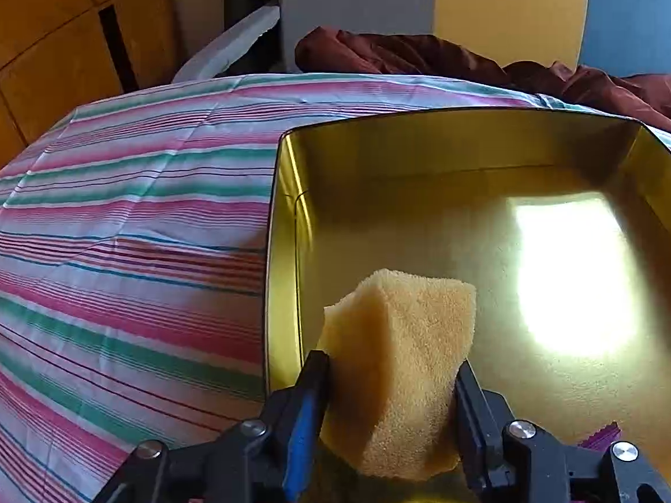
Would the yellow sponge seen at x=398, y=338 go between two walls 8.3 centimetres apart? Write 1 for yes and 0 for no.
=> 1
Tell me the distance from the viewpoint to the yellow sponge seen at x=398, y=338. No need to be exact. Write numbers in words.
=> ten centimetres
